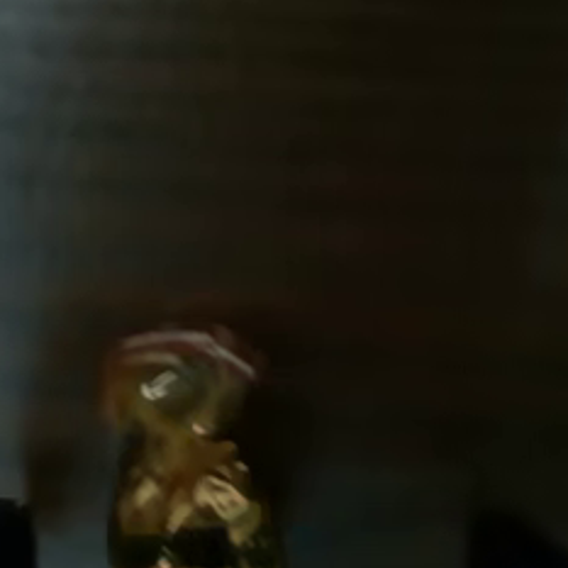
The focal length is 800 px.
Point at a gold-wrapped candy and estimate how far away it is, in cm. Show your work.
Position in the image: (196, 537)
Endpoints: (112, 514), (266, 508)
Span in pixels = sqrt((266 - 112)^2 + (514 - 508)^2) = 154 px
Actual span: about 1.6 cm
Distance = focal length * actual span / span in pixels = 800 * 1.6 / 154 = 8.3 cm
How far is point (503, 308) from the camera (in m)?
0.088
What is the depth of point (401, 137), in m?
0.081
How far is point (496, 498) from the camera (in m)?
0.098
